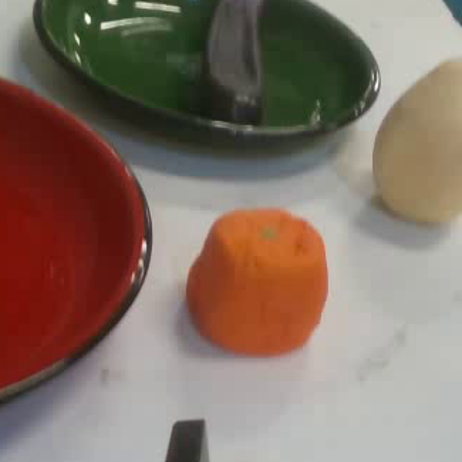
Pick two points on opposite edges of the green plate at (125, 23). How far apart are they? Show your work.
Real size ≈ 22.0 cm
Opposite edges: (37, 29), (378, 69)
Size in pixels = √((378 - 37)² + (69 - 29)²) = 343 px
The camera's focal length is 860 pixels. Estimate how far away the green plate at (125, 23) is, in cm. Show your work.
Distance from the camera = focal length × real size / size in pixels = 860 × 22.0 / 343 = 55.2 cm
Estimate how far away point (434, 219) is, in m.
0.495
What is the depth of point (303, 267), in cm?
37.4
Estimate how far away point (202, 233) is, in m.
0.454
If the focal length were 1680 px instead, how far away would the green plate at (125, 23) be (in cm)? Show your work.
Distance from the camera = focal length × real size / size in pixels = 1680 × 22.0 / 343 = 107.8 cm
